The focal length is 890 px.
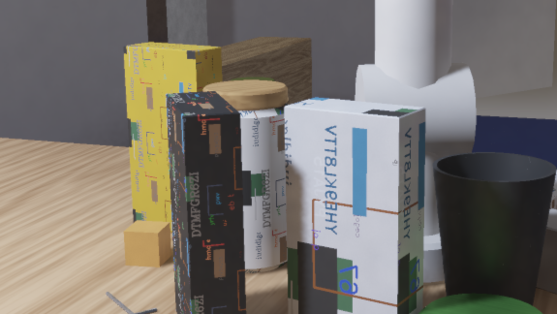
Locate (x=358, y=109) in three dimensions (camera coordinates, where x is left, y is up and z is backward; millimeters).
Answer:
(-52, 31, -572)

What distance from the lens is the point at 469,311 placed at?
576mm

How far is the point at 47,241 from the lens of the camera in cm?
84.2

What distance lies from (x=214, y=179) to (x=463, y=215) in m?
0.177

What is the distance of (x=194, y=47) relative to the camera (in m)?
0.825

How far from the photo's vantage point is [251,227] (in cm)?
73.4

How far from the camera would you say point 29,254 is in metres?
0.809

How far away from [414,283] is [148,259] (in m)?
0.270

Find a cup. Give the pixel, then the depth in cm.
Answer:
(492, 221), 60.5 cm

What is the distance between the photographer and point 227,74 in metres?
2.730

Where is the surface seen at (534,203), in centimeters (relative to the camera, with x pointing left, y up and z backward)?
(-17.5, -3.1, -60.5)

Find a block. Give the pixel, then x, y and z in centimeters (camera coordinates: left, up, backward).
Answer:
(147,243), at (11.2, -7.4, -76.6)

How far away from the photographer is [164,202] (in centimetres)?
85.5

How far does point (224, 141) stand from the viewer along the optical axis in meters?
0.563

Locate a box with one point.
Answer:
(207, 223)

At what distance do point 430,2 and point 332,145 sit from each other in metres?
0.177

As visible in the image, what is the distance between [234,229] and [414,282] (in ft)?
0.406
